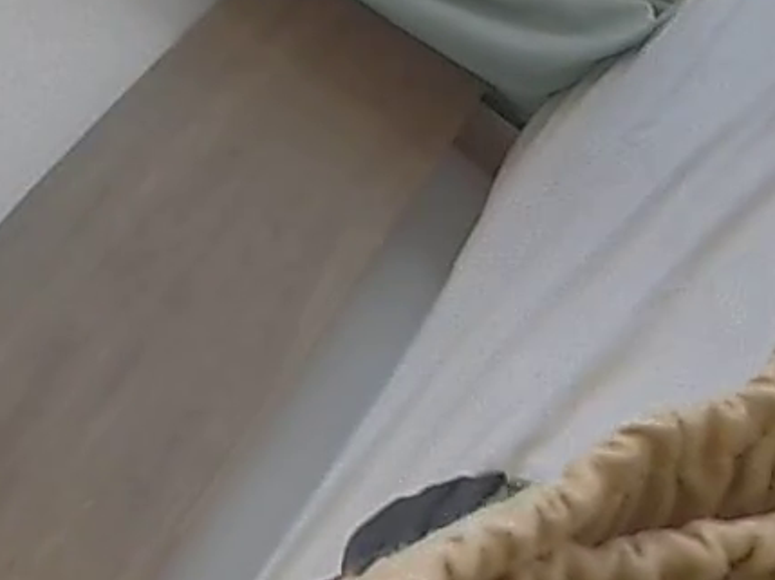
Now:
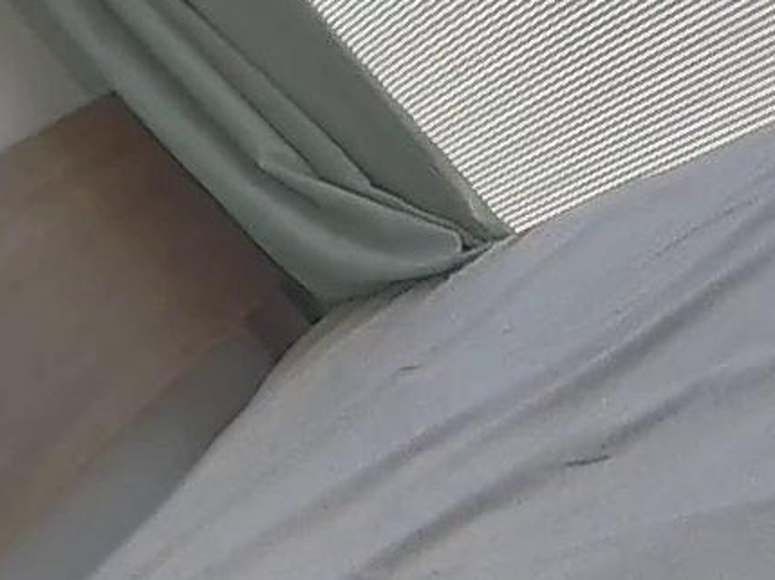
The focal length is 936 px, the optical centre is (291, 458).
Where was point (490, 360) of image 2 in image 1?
[722, 89]
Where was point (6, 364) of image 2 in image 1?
[245, 224]
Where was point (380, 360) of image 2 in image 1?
[606, 130]
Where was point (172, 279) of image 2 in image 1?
[377, 114]
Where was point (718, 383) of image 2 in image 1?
out of view
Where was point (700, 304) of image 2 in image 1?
out of view
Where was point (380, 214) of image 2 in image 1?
out of view
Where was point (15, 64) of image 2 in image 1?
out of view
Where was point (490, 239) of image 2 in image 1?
out of view
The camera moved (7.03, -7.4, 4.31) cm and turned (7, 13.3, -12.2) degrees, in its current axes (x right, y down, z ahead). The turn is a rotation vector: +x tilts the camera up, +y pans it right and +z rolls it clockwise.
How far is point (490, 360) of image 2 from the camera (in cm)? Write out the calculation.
In image 1: (722, 89)
Lens distortion: too large to triangulate
Depth by eye ≈ 82.3 cm
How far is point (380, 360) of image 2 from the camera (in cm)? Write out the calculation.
In image 1: (606, 130)
Lens distortion: too large to triangulate
Depth by eye ≈ 103.9 cm
